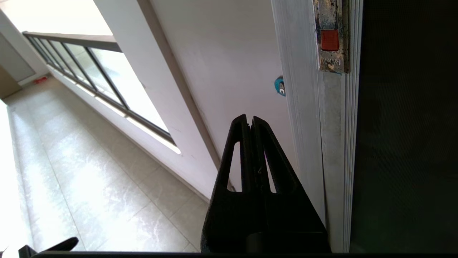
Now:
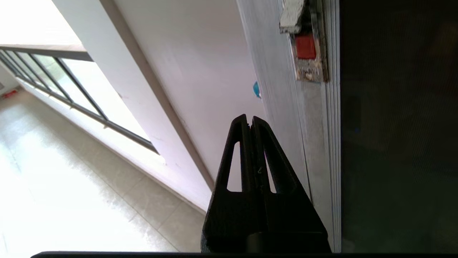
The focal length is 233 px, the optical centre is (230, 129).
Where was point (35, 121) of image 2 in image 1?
[61, 107]
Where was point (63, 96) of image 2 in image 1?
[88, 84]
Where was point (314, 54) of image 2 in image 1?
[337, 47]
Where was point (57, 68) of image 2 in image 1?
[86, 57]
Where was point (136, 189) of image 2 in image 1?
[151, 178]
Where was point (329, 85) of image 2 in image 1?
[349, 75]
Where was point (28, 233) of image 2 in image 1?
[50, 210]
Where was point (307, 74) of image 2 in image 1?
[329, 65]
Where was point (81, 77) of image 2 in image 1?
[108, 67]
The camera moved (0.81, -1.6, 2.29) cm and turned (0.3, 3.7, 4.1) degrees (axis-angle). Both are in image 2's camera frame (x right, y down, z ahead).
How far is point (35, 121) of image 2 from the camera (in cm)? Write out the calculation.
Match in image 1: (61, 107)
Lens distortion: small
Without the rotation = (61, 107) rotated by (-0.3, -3.7, -4.1) degrees = (36, 120)
Disparity in x = 36 - 35 = 1 px, too small to triangulate
Depth: about 416.6 cm
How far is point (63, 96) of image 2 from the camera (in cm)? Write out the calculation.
Match in image 1: (88, 84)
Lens distortion: small
Without the rotation = (88, 84) rotated by (-0.3, -3.7, -4.1) degrees = (64, 95)
Disparity in x = 64 - 63 = 1 px, too small to triangulate
Depth: about 282.9 cm
